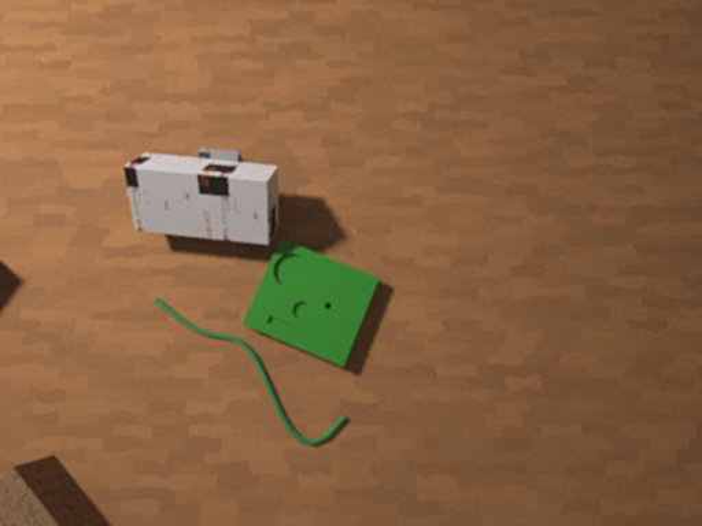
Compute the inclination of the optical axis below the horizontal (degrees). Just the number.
77
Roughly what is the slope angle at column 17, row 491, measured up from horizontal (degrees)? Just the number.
0
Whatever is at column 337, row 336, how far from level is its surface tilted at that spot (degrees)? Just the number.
0
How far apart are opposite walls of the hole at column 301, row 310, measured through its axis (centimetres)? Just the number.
2
